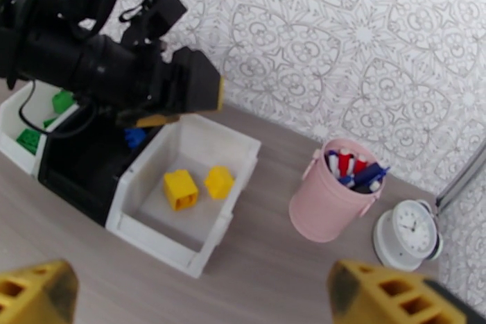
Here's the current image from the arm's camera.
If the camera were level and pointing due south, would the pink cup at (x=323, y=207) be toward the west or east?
west
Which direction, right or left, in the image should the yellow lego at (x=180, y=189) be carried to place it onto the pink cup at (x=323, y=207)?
right
